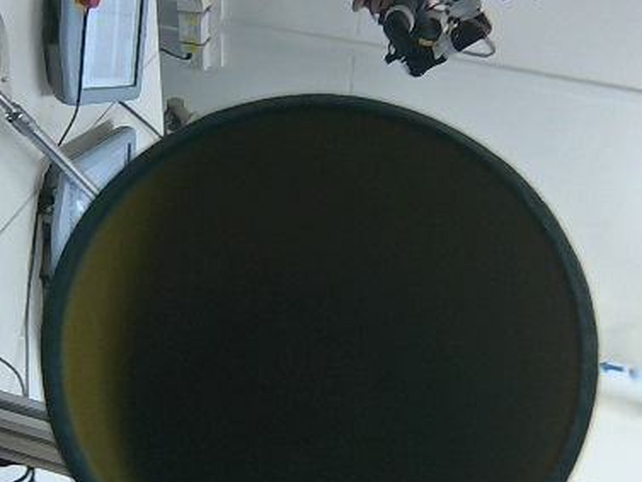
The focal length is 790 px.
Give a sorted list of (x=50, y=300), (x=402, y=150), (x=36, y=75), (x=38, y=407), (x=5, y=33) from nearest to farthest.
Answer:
(x=50, y=300)
(x=402, y=150)
(x=38, y=407)
(x=5, y=33)
(x=36, y=75)

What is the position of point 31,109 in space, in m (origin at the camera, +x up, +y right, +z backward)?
(0.149, -0.329, -0.896)

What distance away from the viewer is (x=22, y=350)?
0.978 meters

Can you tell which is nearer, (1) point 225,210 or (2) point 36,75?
(1) point 225,210

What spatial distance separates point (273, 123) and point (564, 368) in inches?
2.25

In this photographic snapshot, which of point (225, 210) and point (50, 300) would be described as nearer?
point (50, 300)

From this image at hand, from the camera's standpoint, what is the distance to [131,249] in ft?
0.411

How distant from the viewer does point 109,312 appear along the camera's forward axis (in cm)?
12.5

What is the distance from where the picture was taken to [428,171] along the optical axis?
0.125 m

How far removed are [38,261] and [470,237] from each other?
36.43 inches

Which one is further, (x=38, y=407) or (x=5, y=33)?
(x=5, y=33)

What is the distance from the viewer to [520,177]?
0.376 feet

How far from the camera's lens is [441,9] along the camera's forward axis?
112.1 centimetres

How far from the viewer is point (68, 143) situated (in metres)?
0.998

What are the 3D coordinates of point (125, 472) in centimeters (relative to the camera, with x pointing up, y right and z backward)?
(-3.4, -2.9, -11.4)

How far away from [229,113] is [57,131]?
904 mm

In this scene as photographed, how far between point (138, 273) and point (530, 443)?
0.069 metres

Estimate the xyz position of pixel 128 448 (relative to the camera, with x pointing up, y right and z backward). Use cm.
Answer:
(-3.3, -3.1, -12.3)

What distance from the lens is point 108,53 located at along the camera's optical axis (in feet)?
3.251

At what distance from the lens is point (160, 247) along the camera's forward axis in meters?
0.134

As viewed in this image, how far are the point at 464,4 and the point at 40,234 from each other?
0.618 m

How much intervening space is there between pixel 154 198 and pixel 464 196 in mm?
48

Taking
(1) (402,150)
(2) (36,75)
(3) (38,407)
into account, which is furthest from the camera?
(2) (36,75)
